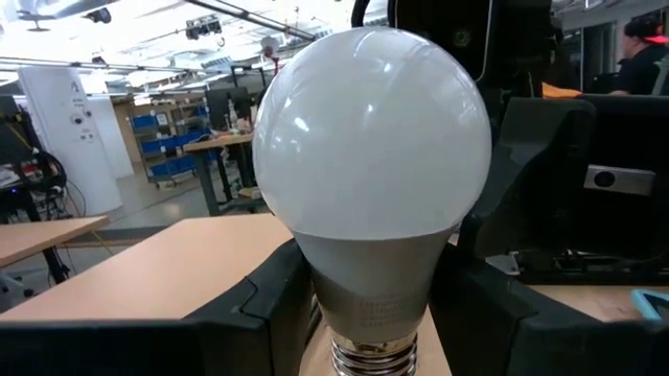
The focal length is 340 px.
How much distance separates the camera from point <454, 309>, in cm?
That's 8.0 cm.

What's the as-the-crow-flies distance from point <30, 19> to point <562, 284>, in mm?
It comes to 5252 mm.

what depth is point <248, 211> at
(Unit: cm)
292.3 cm from the camera.

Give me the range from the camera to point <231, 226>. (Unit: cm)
I'd say 113.4 cm.

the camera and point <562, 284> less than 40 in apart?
yes

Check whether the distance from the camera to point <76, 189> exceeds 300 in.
no

